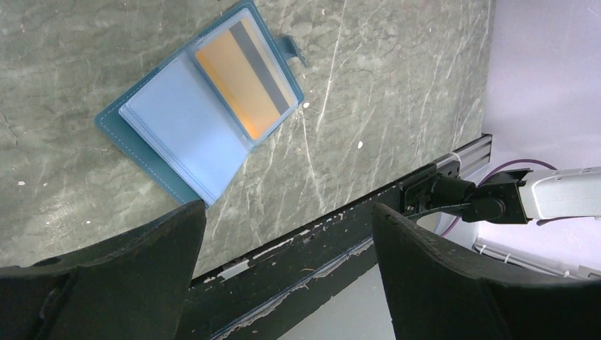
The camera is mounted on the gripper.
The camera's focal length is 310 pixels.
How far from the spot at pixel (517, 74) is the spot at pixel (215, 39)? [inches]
26.6 in.

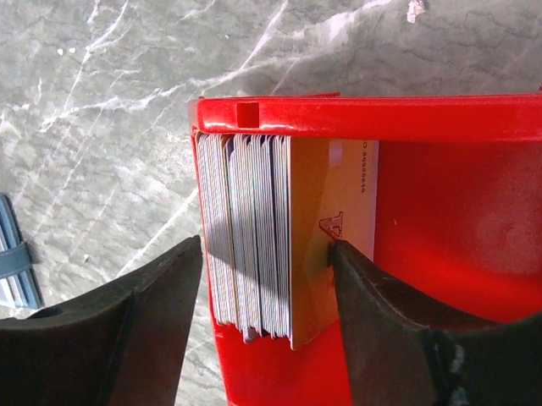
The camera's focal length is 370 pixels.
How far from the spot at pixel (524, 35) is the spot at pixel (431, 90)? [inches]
1.4 in.

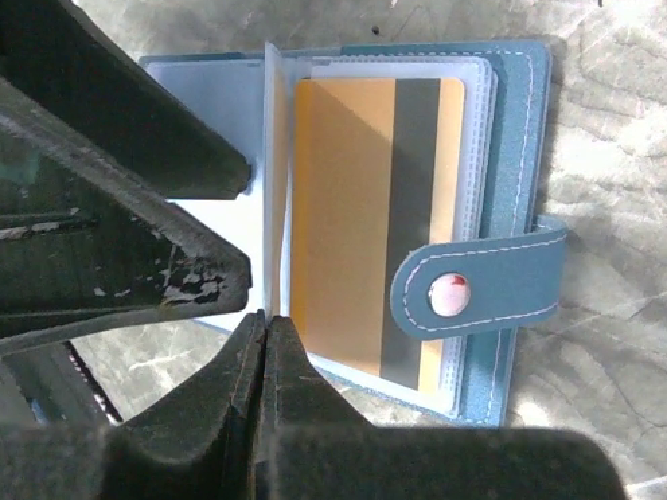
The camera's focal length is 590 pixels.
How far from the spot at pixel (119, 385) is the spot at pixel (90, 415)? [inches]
1.6 in.

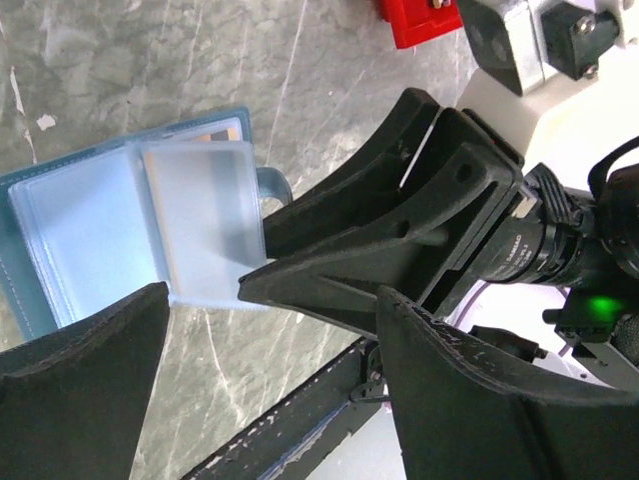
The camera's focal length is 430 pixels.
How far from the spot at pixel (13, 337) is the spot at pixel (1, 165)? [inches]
3.2 in.

